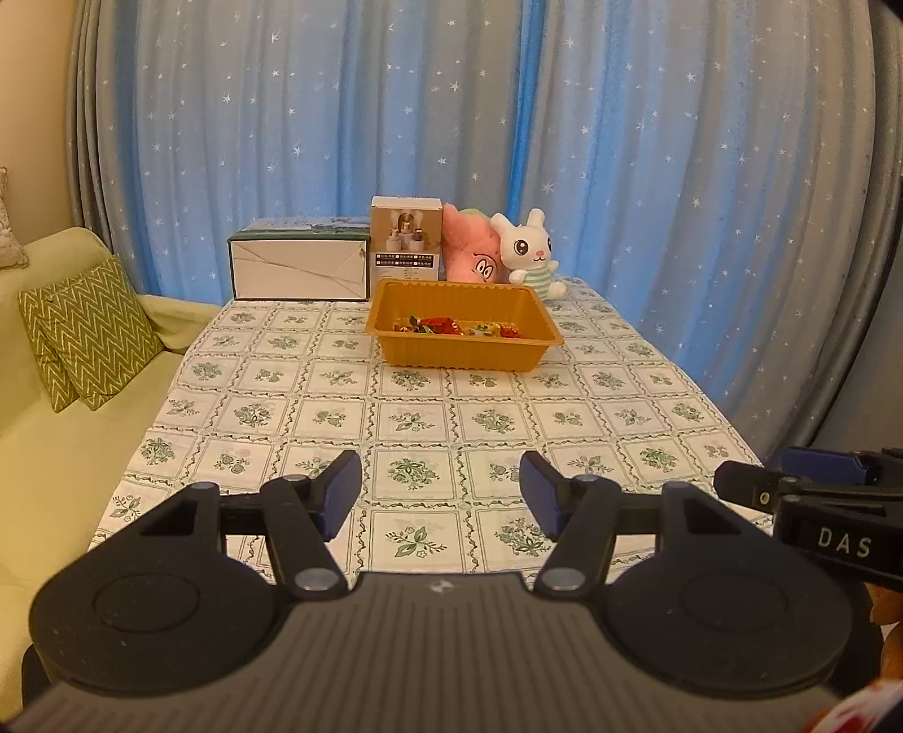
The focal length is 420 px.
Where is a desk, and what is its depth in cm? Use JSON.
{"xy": [394, 428], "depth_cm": 50.2}
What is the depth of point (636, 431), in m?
0.518
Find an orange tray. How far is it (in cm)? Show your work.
Position in the image: (463, 349)
Endpoints: (367, 321), (558, 331)
Span in pixels = sqrt((558 - 367)**2 + (331 - 321)**2) = 191 px
Actual span ~ 27.4 cm
Distance from the camera = focal length * actual span / span in pixels = 420 * 27.4 / 191 = 60.3 cm
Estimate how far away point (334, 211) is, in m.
1.083
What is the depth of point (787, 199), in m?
0.820
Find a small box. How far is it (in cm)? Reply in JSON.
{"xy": [405, 247], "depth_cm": 77.9}
